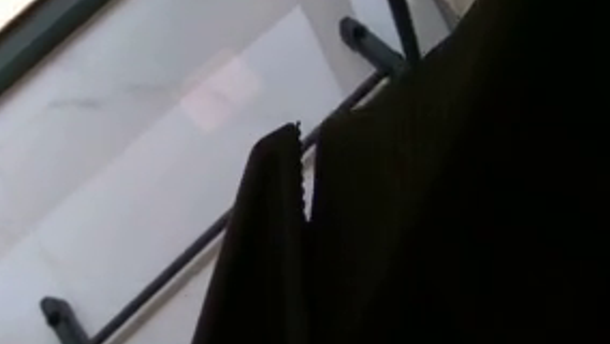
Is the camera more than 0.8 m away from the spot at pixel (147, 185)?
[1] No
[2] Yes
[2]
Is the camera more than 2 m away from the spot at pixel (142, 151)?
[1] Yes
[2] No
[2]
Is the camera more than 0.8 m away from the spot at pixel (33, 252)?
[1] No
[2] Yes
[2]
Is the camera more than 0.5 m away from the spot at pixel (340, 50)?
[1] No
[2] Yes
[2]
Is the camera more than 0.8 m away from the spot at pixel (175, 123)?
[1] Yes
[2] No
[1]
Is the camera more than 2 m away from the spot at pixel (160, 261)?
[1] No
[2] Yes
[1]
